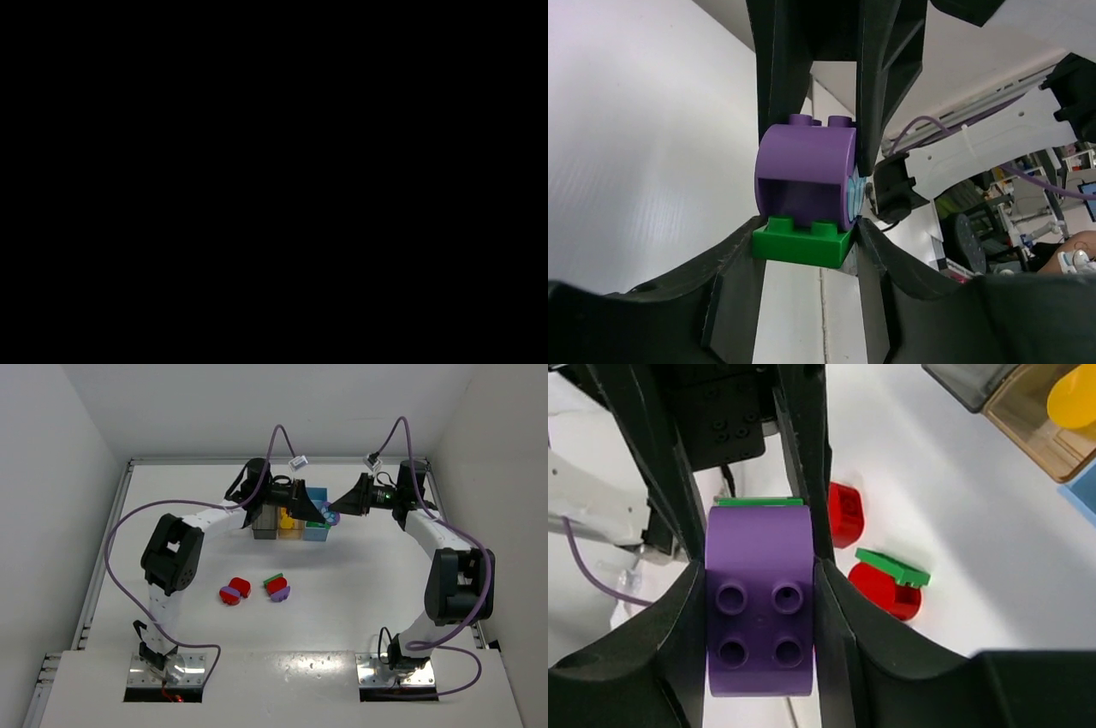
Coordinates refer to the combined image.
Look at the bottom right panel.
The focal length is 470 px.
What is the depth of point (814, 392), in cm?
17.4
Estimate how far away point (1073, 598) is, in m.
0.289
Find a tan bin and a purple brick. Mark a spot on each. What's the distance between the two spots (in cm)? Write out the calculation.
Tan bin: pixel (1047, 438), depth ≈ 32.6 cm
Purple brick: pixel (760, 620), depth ≈ 13.4 cm
Gap in the image plane ≈ 21.3 cm
Depth gap = 32.6 - 13.4 = 19.2 cm
Straight-line distance = sqrt(gap in the image plane^2 + depth gap^2) = sqrt(21.3^2 + 19.2^2) = 28.7 cm
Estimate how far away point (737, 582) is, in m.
0.131
